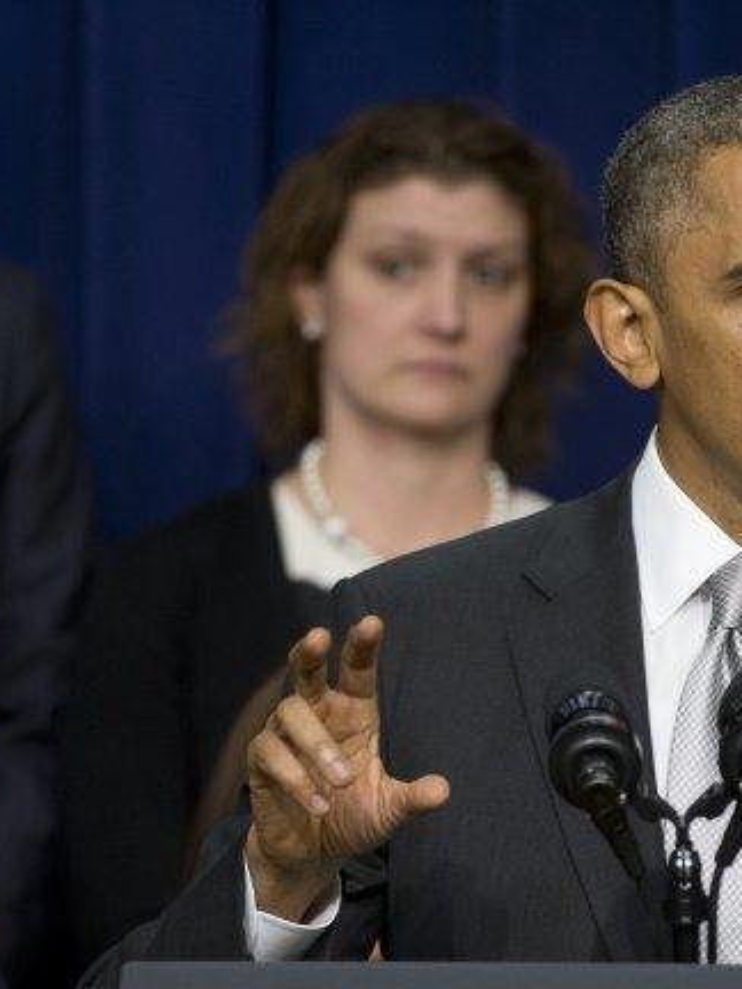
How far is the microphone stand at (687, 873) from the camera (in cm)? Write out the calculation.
Opposite edges: (667, 801), (682, 963)
Real size parallel to the image plane ≈ 8.6 cm
Apparent size = √((682 − 667)² + (963 − 801)²) = 163 px
Focal length ≈ 16810 px
Distance from the camera = focal length × real size / apparent size = 16810 × 8.6 / 163 = 886.9 cm
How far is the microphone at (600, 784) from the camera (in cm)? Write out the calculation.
Opposite edges: (584, 689), (640, 879)
Real size parallel to the image plane ≈ 10.4 cm
Apparent size = √((640 − 584)² + (879 − 689)²) = 198 px
Distance from the camera = focal length × real size / apparent size = 16810 × 10.4 / 198 = 882.9 cm
